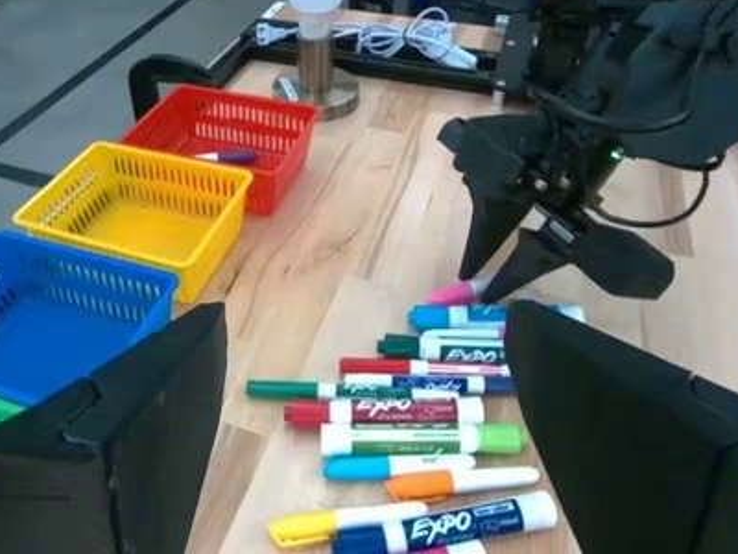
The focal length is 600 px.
If pixel rows were numbered from the bottom of the photo upward, which of the orange-capped marker at <430, 486> or the pink marker at <458, 294> would sit on a higher-numbered row? the pink marker
If someone viewed this photo upside down, would the pink marker at <458, 294> look lower than the orange-capped marker at <430, 486> to them? yes
